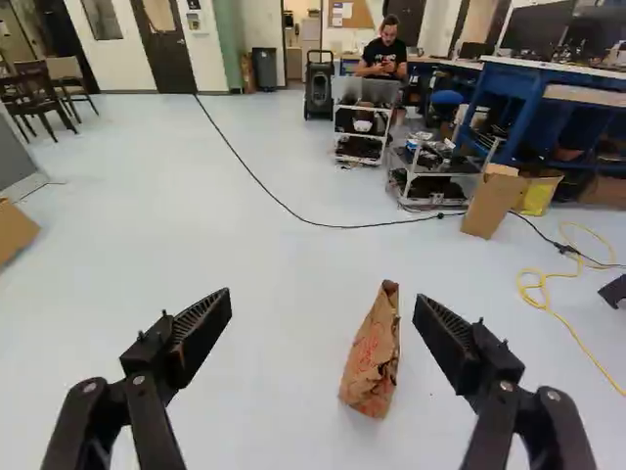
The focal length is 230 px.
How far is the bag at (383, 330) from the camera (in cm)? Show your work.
True size ~ 46.0 cm
Opposite edges: (359, 411), (398, 285)
Apparent size = sqrt((398 - 359)**2 + (411 - 285)**2) = 132 px
Depth = focal length * true size / apparent size = 230 * 46.0 / 132 = 80.2 cm
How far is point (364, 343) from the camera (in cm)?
87.4
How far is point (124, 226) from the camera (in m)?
1.61
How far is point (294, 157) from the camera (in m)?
2.65
